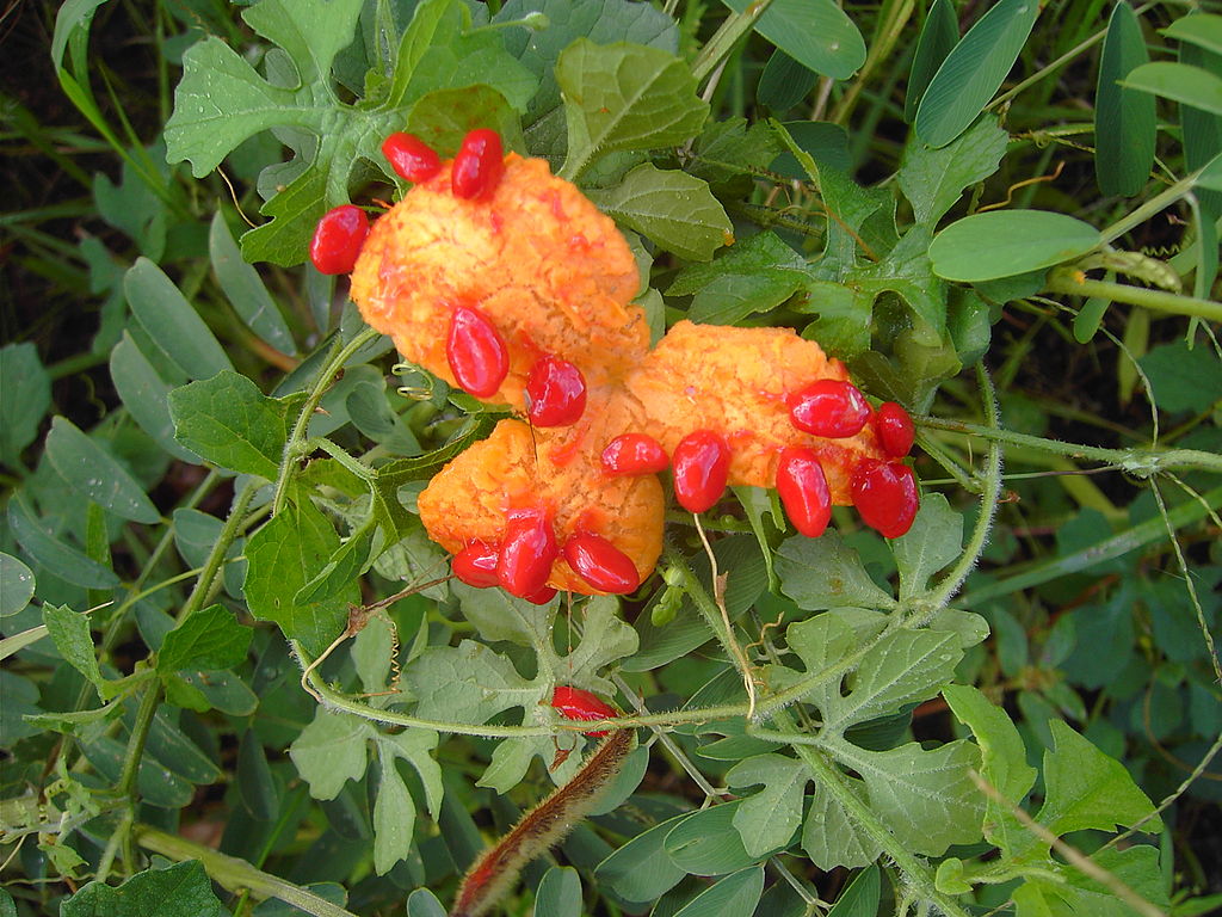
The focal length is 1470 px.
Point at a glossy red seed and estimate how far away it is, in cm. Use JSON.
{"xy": [526, 553], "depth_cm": 22.7}
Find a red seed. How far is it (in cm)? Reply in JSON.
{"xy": [804, 491], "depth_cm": 22.6}
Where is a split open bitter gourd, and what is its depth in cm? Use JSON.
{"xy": [599, 385], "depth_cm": 23.5}
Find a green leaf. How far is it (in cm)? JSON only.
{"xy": [1008, 244], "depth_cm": 23.4}
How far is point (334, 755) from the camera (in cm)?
27.6
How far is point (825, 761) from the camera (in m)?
0.251
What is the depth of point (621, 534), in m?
0.238
